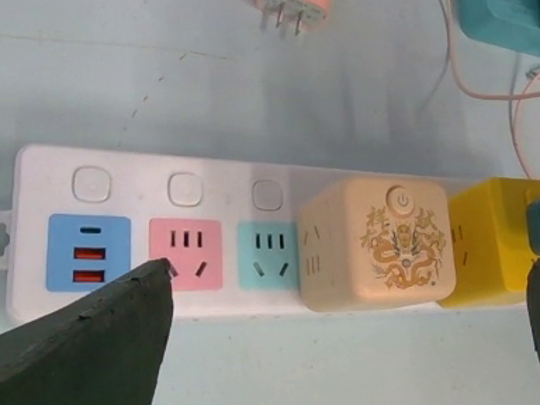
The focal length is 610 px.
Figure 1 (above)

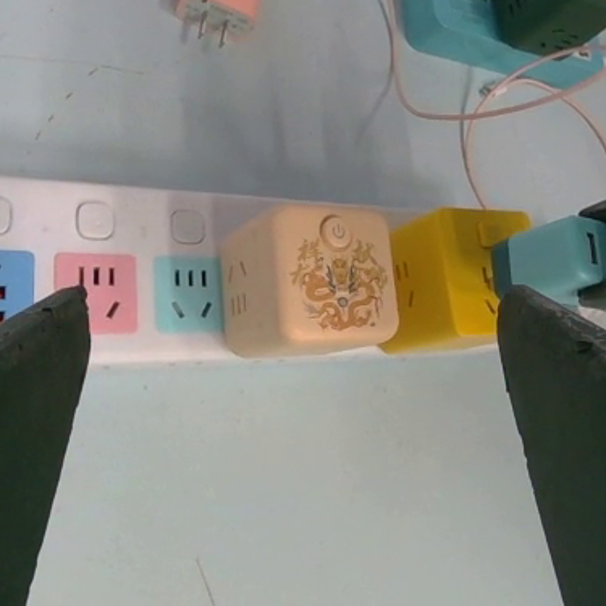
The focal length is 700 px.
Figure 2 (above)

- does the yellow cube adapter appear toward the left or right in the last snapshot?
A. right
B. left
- A
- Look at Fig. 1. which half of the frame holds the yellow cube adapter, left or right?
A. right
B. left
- A
